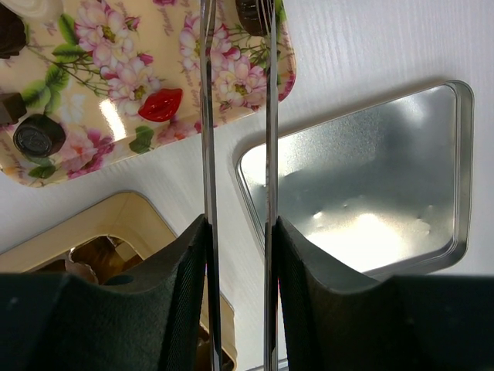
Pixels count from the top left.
If I draw an arrow from the gripper to the red lips-shaped sweet, does it point right or left?

Left

From the point of view of a person staring straight into this camera, is the red lips-shaped sweet toward their left or right?

Right

